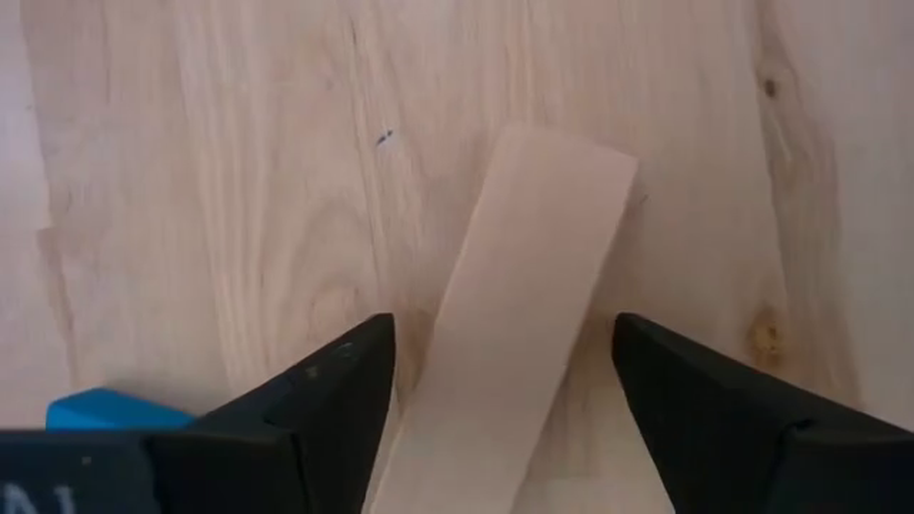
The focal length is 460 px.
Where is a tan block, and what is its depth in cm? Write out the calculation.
Position in the image: (517, 314)
Opposite edges: (439, 313), (567, 358)
Apparent size = √((567 − 439)² + (358 − 313)²) = 136 px
Real size ≈ 3.0 cm
Depth = focal length × real size / apparent size = 460 × 3.0 / 136 = 10.1 cm
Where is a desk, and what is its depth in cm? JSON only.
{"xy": [214, 170], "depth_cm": 11.3}
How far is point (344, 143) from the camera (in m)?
0.107
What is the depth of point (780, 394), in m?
0.066
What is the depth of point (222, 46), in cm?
11.2
